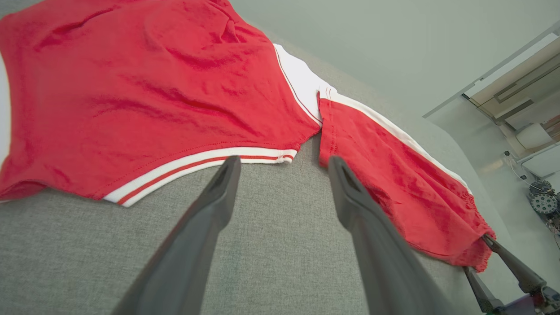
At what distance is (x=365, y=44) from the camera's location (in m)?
0.666

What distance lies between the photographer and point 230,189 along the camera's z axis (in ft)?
0.301

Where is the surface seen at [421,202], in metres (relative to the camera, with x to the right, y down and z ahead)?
(0.184, 0.058, 0.288)

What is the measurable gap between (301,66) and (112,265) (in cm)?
31.1

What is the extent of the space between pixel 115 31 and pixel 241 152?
0.469 ft

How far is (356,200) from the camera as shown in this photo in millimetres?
81

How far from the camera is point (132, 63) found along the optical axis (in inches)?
6.84

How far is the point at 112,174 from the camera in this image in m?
0.141

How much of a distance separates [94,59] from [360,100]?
1.272 ft

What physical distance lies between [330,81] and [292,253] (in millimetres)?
295

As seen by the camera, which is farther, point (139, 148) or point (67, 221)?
point (139, 148)

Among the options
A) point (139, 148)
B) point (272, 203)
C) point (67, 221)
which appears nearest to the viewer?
point (67, 221)

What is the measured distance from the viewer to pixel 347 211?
0.083 meters

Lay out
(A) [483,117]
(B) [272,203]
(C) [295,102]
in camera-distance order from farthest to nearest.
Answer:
(A) [483,117]
(C) [295,102]
(B) [272,203]

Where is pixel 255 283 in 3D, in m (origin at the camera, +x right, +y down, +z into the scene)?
(-0.019, 0.098, 0.173)

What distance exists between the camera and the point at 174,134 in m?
0.177

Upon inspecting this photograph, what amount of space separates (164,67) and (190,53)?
0.114 feet

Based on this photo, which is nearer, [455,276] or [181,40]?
[181,40]

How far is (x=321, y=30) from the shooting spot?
0.629m

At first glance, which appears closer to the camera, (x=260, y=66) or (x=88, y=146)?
(x=88, y=146)

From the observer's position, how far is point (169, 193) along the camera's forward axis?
0.162 m

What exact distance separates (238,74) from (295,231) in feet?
0.546

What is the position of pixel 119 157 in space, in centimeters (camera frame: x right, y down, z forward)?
(-11.0, 0.0, 14.7)
